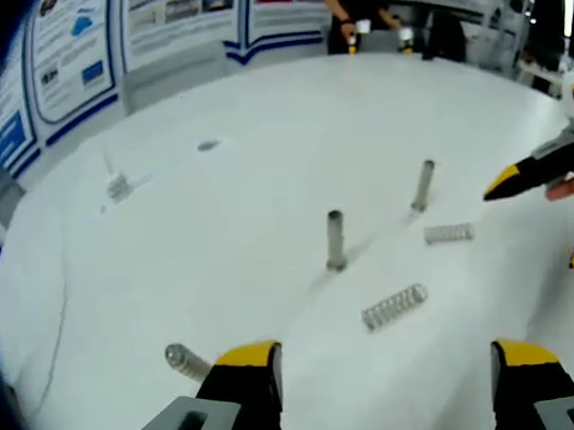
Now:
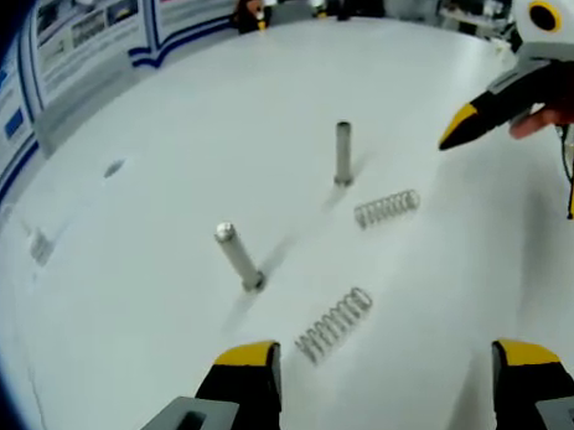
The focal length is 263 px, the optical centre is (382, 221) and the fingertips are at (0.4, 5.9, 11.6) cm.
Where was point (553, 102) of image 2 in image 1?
out of view
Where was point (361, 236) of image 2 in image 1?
[426, 250]
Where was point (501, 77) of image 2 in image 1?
[544, 145]
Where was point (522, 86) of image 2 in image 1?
[560, 155]
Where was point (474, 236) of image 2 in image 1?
[508, 269]
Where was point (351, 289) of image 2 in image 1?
[413, 284]
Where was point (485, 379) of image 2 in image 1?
[483, 380]
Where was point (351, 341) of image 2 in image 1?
[404, 322]
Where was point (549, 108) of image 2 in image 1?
out of view
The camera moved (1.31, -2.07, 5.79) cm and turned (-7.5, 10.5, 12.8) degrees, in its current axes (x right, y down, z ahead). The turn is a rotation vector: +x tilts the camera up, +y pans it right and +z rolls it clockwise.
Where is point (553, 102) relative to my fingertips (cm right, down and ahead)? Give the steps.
Same point in image 1: out of view, so can't triangulate
Estimated depth ≈ 17.5 cm
Right of the camera ≈ 14.7 cm
Down from the camera ≈ -10.3 cm
From the fingertips = (right, down, depth) − fingertips = (14.7, -10.3, 17.5) − (0.4, 5.9, 11.6) = (14.3, -16.2, 5.9) cm
Between the fingers? no
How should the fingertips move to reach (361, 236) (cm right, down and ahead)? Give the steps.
Same point in image 1: (426, 250)
Lens distortion: small
Without the rotation = (426, 250) rotated by (7.5, -10.5, -12.8) degrees = (379, 211)
Shift in y = 211 − 236 = -25 px
Pixels from centre = 211 − 221 = -10 px
Depth = (focal length × move down − pixels from centre × move ahead) ÷ shift = (263 × (-2.07) − (-10) × 5.79) ÷ (-25) = (-544.41 − (-57.9)) ÷ (-25) = -486.51 ÷ (-25) = 19.5 cm
Right of the camera = (x − centre x) × depth ÷ focal length = (361 − 382) × 19.5 ÷ 263 = -1.6 cm
Down from the camera = (y − centre y) × depth ÷ focal length = (236 − 221) × 19.5 ÷ 263 = 1.1 cm
From the fingertips = (right, down, depth) − fingertips = (-1.6, 1.1, 19.5) − (0.4, 5.9, 11.6) = (-2.0, -4.8, 7.9) cm
Between the fingers? no
